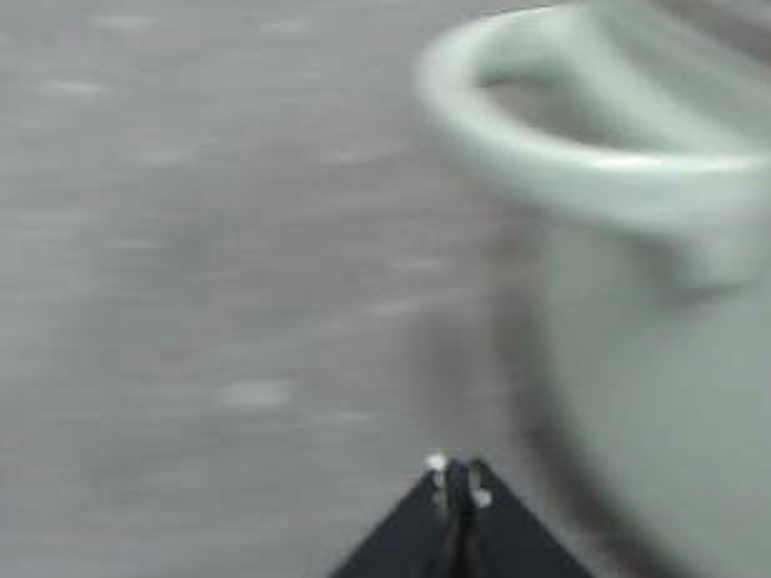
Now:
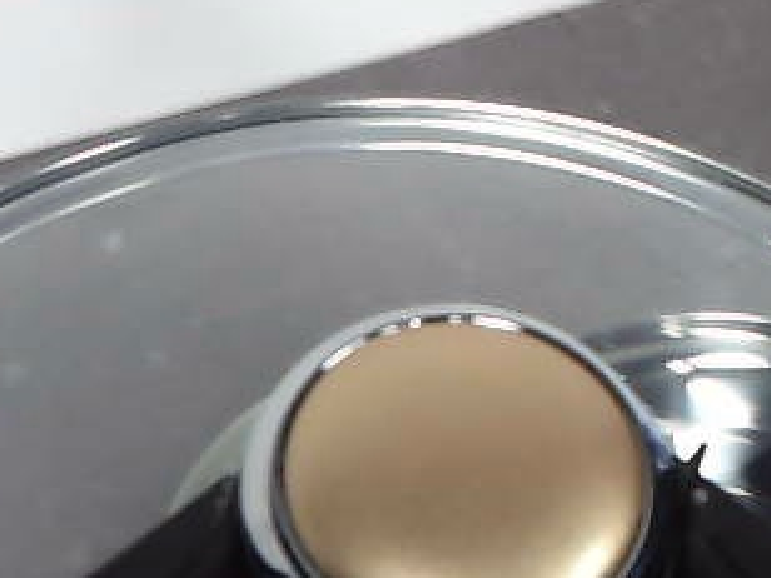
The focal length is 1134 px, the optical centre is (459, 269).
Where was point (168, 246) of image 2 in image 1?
out of view
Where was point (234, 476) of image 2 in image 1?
moved
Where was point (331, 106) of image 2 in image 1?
out of view
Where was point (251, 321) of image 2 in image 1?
out of view
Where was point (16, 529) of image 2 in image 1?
out of view
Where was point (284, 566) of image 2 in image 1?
moved
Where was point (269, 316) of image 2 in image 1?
out of view
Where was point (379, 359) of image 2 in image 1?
out of view
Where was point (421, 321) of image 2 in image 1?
out of view
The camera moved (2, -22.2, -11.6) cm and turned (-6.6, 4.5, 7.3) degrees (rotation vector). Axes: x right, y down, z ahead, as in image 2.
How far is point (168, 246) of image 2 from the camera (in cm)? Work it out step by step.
Same point in image 1: out of view, so can't triangulate
Depth ≈ 18.7 cm
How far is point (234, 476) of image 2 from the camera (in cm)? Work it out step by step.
Same point in image 1: it moved, so can't triangulate
Depth ≈ 12.4 cm
